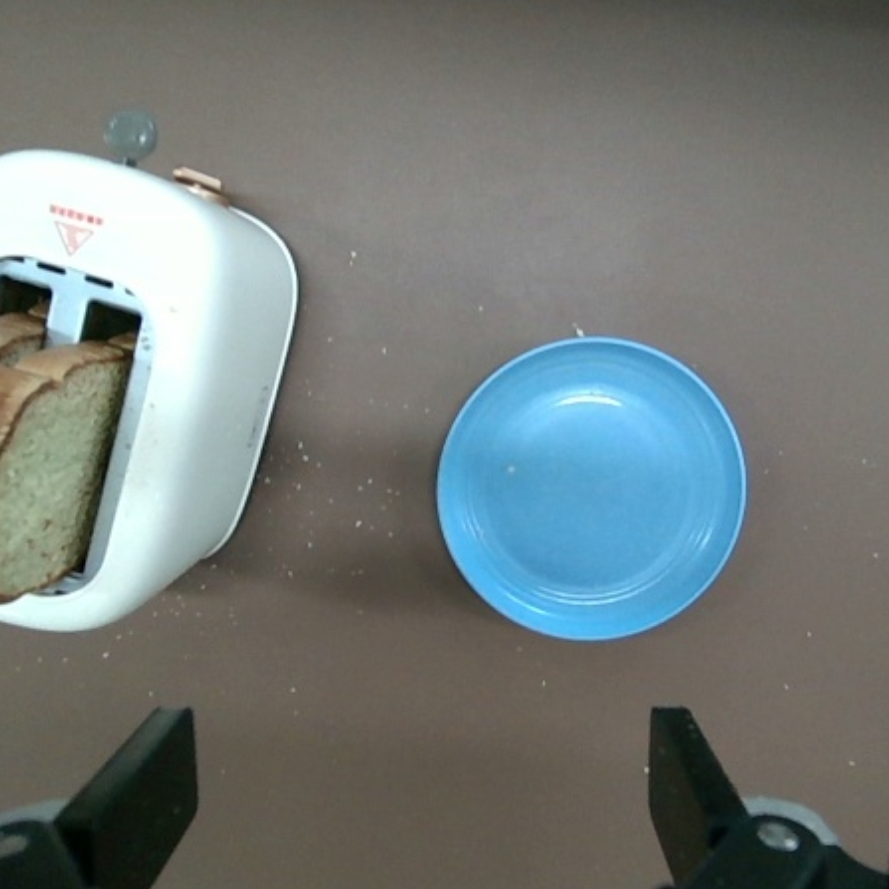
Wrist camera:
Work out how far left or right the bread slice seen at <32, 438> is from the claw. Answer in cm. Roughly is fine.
Roughly 16 cm to the left.

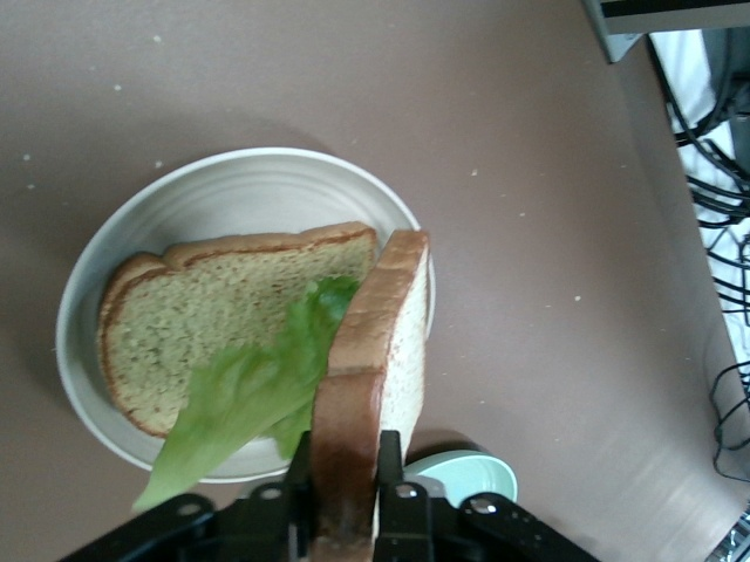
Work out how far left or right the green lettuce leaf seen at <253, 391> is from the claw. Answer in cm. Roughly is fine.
Roughly 5 cm to the left.

